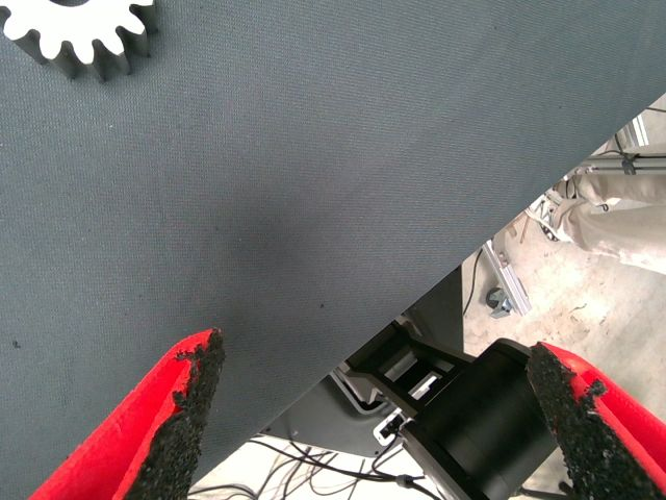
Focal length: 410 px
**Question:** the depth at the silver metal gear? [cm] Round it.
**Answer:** That's 11 cm.

